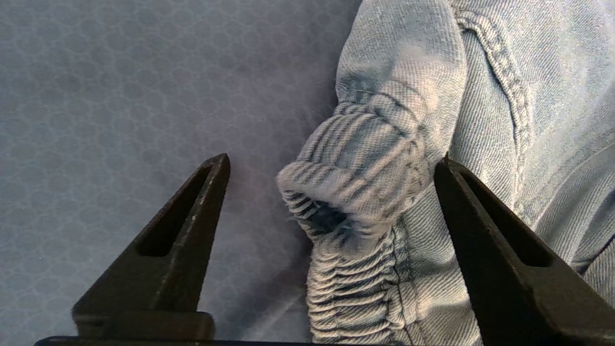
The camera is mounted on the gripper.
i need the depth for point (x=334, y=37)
About 0.141 m
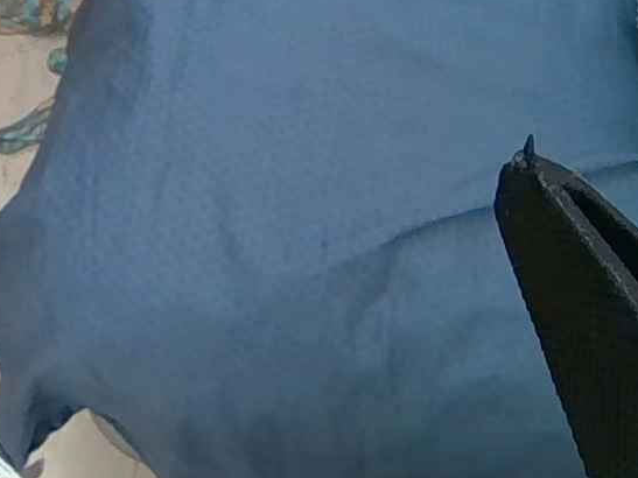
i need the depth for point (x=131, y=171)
About 0.376 m
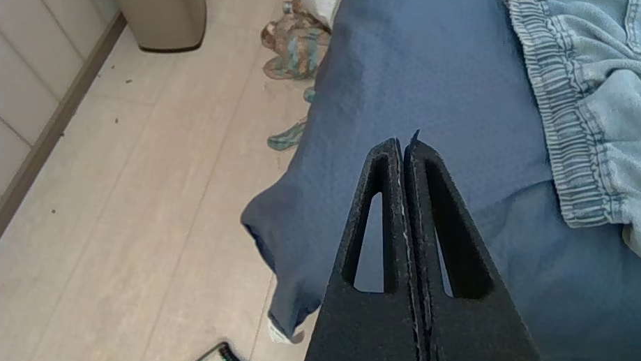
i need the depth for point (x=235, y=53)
About 1.264 m
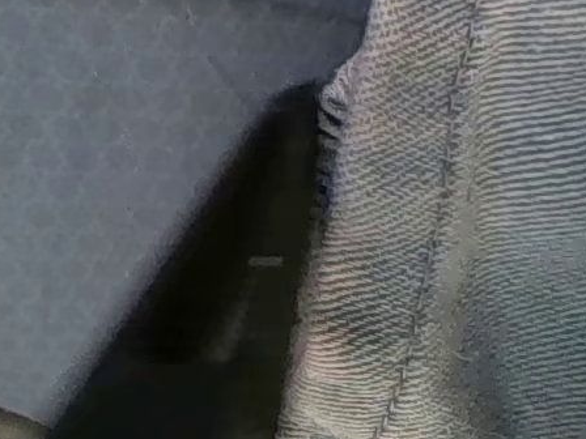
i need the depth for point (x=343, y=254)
About 0.125 m
